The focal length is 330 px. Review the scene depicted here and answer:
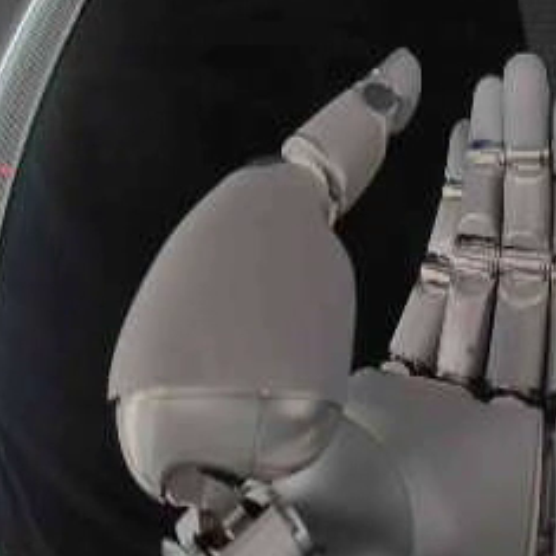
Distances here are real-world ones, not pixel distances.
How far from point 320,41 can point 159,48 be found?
571mm

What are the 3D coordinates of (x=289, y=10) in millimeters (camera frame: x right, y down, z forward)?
(3, -585, 766)

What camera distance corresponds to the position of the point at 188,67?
34.40 inches

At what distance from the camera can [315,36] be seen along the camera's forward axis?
0.724m

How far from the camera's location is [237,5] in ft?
2.762

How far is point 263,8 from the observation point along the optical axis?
80.3 cm

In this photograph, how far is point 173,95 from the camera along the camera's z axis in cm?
87.2

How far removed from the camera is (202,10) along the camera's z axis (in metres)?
0.898

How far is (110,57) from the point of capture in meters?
1.042

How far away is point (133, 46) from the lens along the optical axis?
0.999 meters

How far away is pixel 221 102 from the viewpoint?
31.60 inches

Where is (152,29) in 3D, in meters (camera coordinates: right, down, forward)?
(-0.487, -0.656, 0.976)

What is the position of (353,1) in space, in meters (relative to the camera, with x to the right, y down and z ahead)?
(0.172, -0.577, 0.690)
